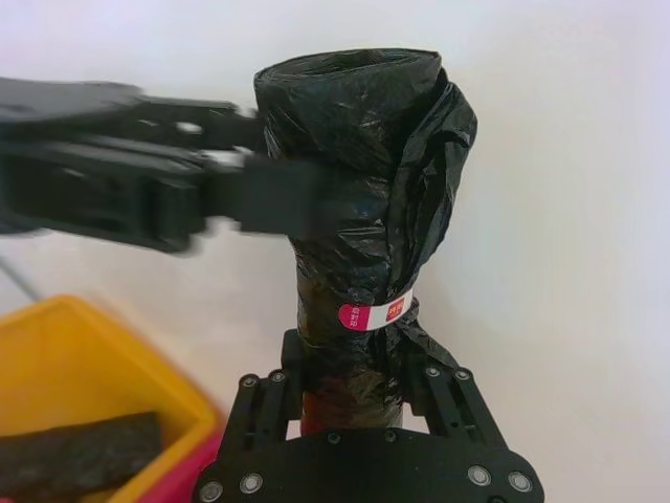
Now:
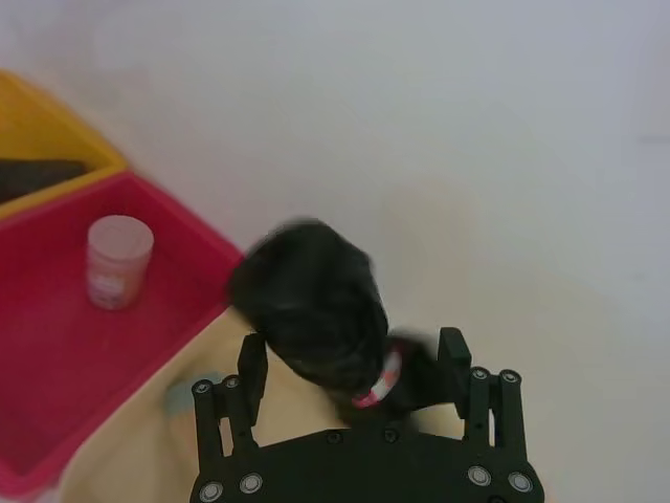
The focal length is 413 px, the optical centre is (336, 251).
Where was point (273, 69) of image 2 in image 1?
[450, 321]
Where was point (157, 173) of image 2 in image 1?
hidden
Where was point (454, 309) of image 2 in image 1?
out of view
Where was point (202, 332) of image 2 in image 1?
out of view
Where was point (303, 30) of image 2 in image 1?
[508, 274]
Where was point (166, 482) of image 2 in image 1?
out of view
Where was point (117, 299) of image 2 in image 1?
out of view
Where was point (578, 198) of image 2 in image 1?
out of view
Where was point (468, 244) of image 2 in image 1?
out of view
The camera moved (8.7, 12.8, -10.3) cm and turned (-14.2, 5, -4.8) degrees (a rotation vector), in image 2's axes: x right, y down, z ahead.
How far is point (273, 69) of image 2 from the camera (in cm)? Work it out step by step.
Match in image 1: (450, 321)
Lens distortion: small
Without the rotation = (450, 321) rotated by (14.2, -5, 4.8) degrees = (409, 225)
Shift in y = 225 − 69 = 156 px
Pixels from centre = 225 − 251 = -26 px
Depth = (focal length × move down − pixels from centre × move ahead) / shift = (413 × 12.8 − (-26) × (-10.3)) / 156 = (5286.4 − 267.8) / 156 = 5018.6 / 156 = 32.2 cm
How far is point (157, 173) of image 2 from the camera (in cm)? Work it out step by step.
Match in image 1: hidden, so can't triangulate
Depth ≈ 42.7 cm
